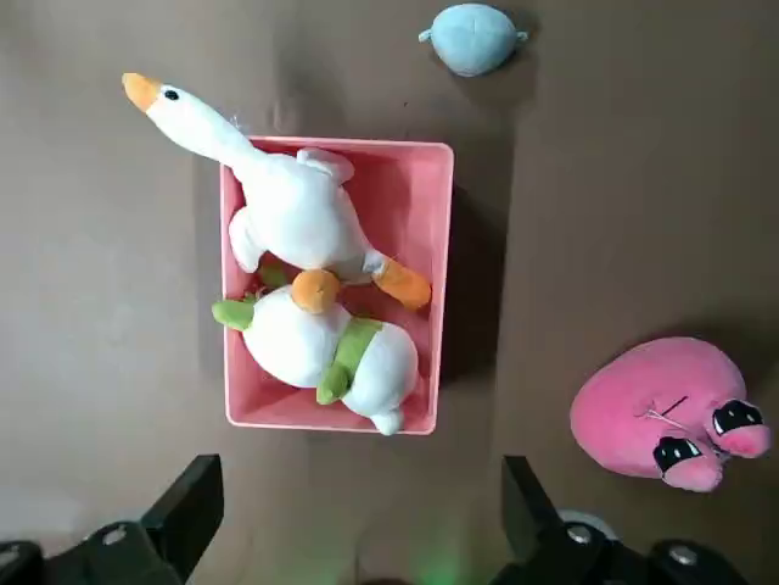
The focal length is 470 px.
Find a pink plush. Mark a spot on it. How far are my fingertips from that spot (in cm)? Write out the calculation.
Where the fingertips would meet: pixel (365, 460), depth ~ 15.6 cm
Pink plush: pixel (663, 413), depth ~ 49.2 cm
Forward = object depth - fingertip depth = 49.2 - 15.6 = 33.6 cm
Right of the fingertips ~ 29.5 cm
Down from the fingertips ~ 7.1 cm
Distance = sqrt(forward**2 + right**2 + down**2) = sqrt(33.6**2 + 29.5**2 + 7.1**2) = 45.3 cm
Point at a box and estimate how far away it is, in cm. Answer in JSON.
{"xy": [398, 189], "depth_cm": 58.3}
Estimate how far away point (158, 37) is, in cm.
56.1
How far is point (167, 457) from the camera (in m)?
0.661
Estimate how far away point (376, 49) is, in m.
0.556
